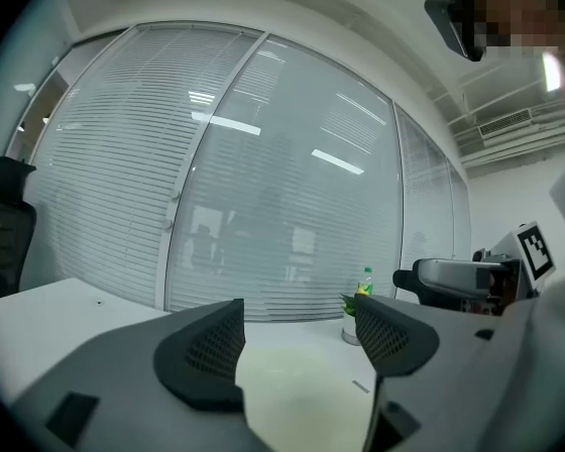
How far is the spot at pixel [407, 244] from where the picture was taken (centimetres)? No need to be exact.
approx. 73 centimetres
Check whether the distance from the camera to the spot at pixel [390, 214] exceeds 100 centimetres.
no
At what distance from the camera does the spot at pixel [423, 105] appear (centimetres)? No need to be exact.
approx. 105 centimetres
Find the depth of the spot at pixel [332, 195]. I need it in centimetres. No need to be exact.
approx. 61 centimetres
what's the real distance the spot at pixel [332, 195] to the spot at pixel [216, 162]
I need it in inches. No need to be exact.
approx. 19 inches
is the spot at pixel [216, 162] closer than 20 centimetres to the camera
no
